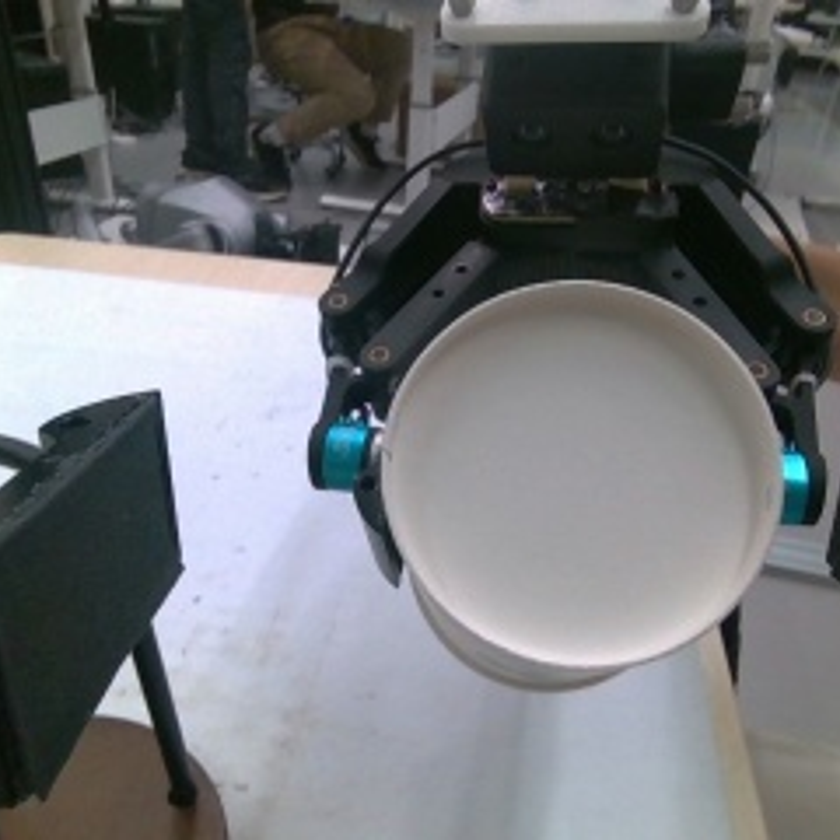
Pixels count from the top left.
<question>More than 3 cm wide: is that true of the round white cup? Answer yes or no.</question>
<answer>yes</answer>
